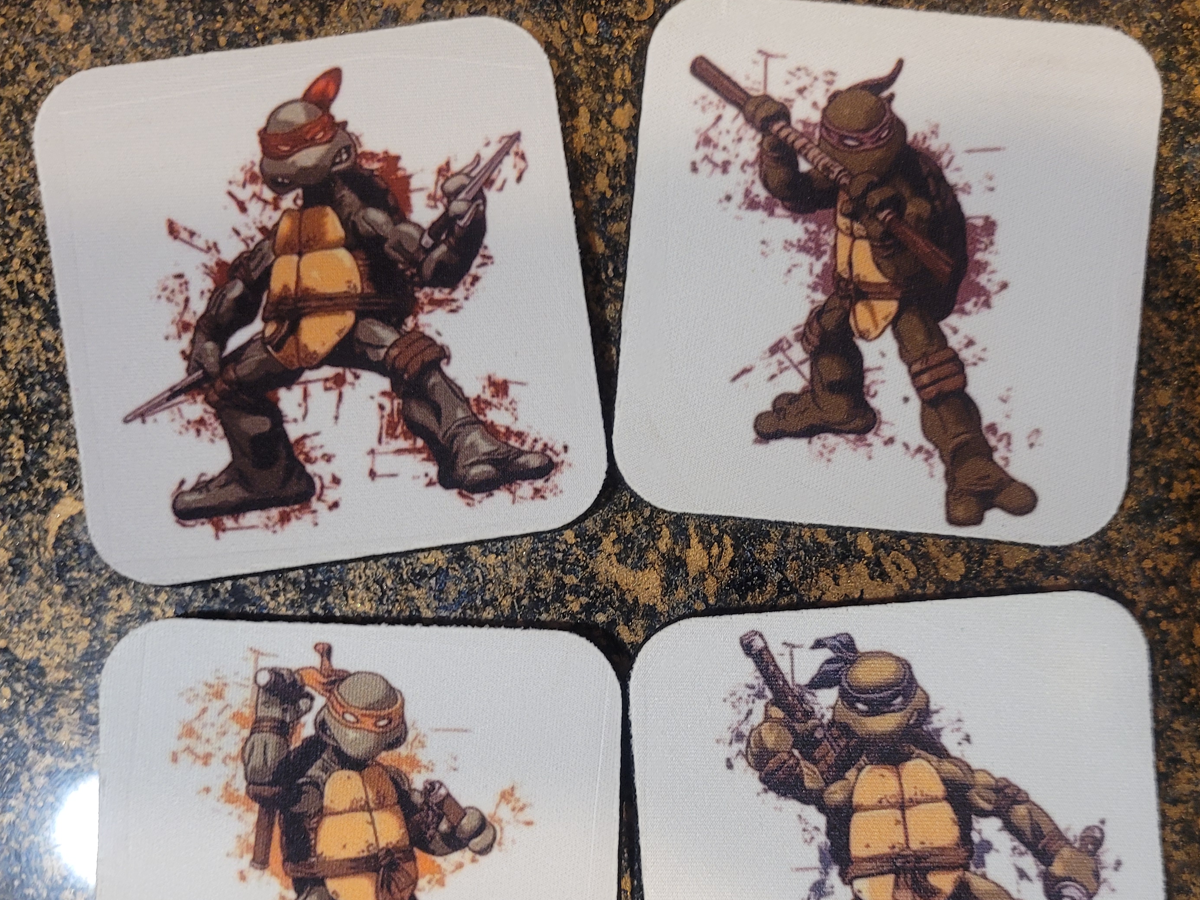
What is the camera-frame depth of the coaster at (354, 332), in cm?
25.0
